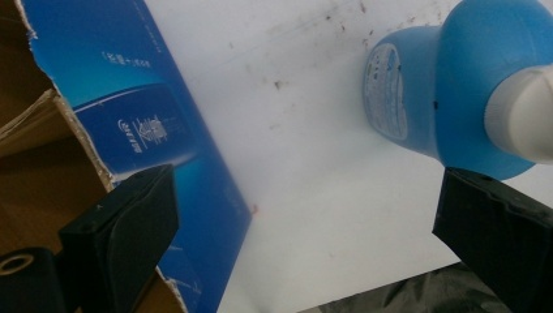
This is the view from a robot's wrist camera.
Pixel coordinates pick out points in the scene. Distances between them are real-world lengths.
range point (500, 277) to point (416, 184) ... 24.1 cm
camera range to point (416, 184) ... 29.5 cm
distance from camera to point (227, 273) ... 21.6 cm
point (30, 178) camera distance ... 19.6 cm
